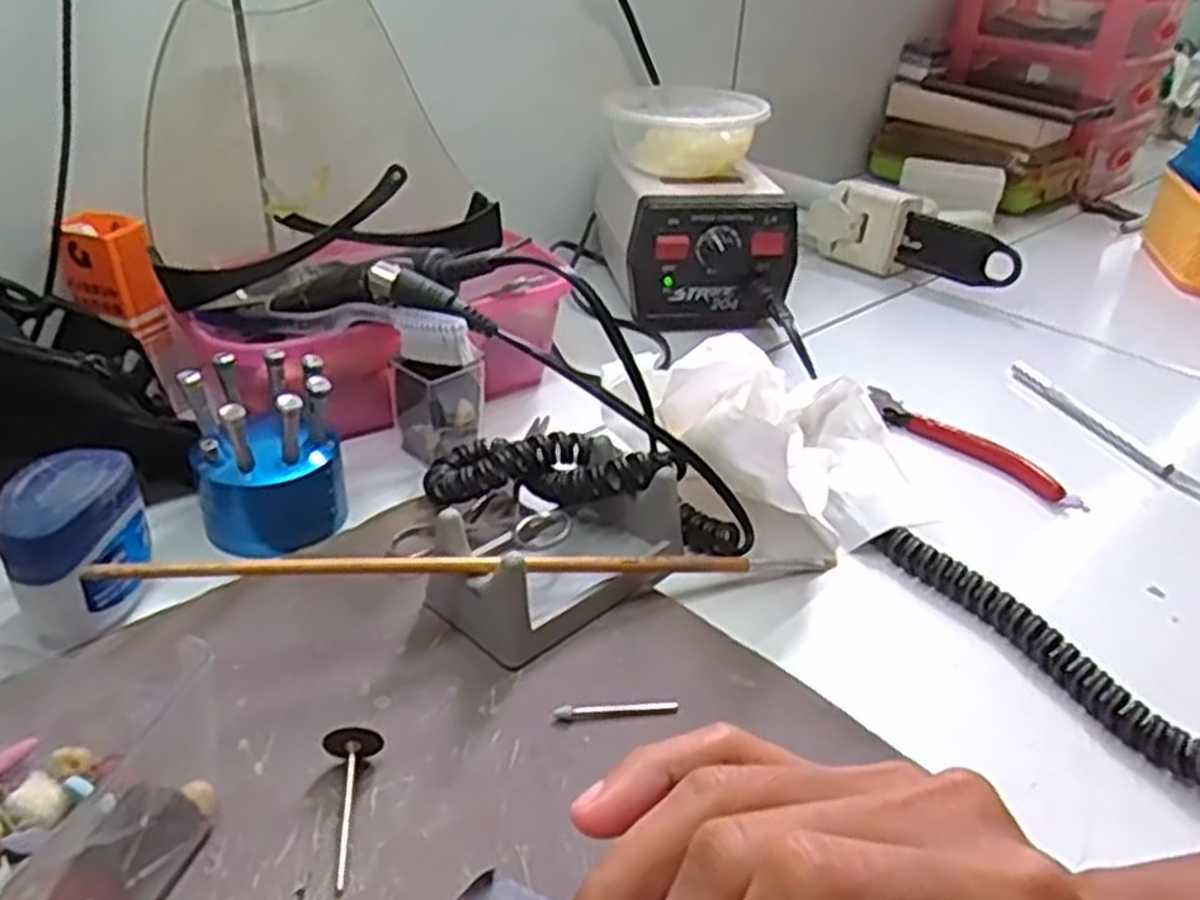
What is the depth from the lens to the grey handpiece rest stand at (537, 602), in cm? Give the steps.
Opposite edges: (425, 593), (682, 549)
Physical size parallel to the image plane ≈ 10.3 cm
Size in the image = √((682 − 425)² + (593 − 549)²) = 261 px
Focal length ≈ 930 px
Depth = focal length × physical size ÷ size in the image = 930 × 10.3 ÷ 261 = 36.7 cm
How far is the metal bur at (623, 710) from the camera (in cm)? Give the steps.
Opposite edges: (552, 715), (678, 708)
Physical size parallel to the image plane ≈ 4.3 cm
Size in the image = √((678 − 552)² + (715 − 708)²) = 126 px
Depth = focal length × physical size ÷ size in the image = 930 × 4.3 ÷ 126 = 31.7 cm
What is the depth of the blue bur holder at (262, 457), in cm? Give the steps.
Opposite edges: (232, 354), (268, 557)
Physical size parallel to the image plane ≈ 8.6 cm
Size in the image = √((268 − 232)² + (557 − 354)²) = 206 px
Depth = focal length × physical size ÷ size in the image = 930 × 8.6 ÷ 206 = 38.8 cm
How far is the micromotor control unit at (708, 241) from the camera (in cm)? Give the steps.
Opposite edges: (598, 239), (798, 239)
Physical size parallel to the image plane ≈ 13.0 cm
Size in the image = 798 − 598 = 200 px
Depth = focal length × physical size ÷ size in the image = 930 × 13.0 ÷ 200 = 60.5 cm
